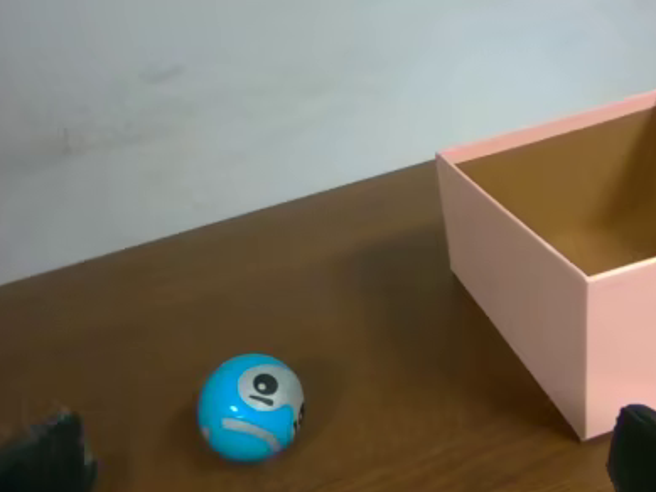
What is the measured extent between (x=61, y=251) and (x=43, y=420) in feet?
0.840

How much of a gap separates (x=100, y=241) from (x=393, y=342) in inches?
15.02

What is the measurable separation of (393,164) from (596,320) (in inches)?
16.57

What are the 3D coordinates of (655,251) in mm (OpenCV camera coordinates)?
(245, 4, 395)

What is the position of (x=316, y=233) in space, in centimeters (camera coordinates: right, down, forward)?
(-1.1, -1.3, 54.9)

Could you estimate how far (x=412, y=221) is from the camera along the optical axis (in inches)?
20.66

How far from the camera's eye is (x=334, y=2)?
54.5cm

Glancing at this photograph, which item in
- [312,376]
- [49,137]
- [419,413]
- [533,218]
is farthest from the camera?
[49,137]

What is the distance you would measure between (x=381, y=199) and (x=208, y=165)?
190 millimetres

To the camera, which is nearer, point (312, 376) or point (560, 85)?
point (312, 376)

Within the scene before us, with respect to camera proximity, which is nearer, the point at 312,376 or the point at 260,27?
the point at 312,376

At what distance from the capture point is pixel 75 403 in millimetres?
406

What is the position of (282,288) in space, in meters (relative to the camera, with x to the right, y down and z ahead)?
(-0.039, 0.037, 0.476)

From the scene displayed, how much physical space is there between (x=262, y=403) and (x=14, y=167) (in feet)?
1.385

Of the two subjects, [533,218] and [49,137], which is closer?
[533,218]

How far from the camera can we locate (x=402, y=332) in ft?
1.273

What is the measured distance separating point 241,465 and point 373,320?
141mm

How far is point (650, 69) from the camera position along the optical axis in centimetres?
63.9

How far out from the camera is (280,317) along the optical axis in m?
0.439

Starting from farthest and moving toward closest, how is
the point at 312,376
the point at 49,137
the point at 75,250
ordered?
the point at 75,250, the point at 49,137, the point at 312,376

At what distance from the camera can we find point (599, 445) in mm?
274

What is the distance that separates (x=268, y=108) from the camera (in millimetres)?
581

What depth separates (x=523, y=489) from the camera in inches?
10.37
